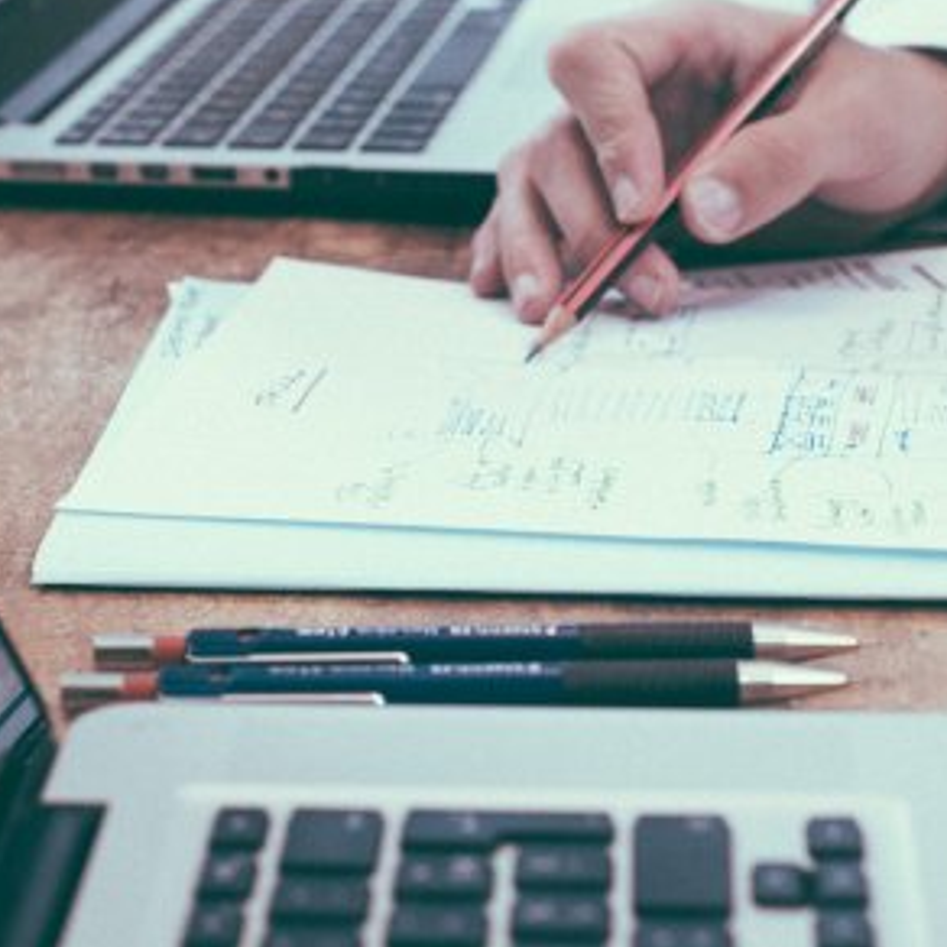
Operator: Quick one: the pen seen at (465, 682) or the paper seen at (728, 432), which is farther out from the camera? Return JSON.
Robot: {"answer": "paper"}
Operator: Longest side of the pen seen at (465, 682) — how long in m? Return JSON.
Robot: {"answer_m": 0.143}
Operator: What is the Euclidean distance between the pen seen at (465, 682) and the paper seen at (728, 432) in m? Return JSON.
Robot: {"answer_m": 0.107}
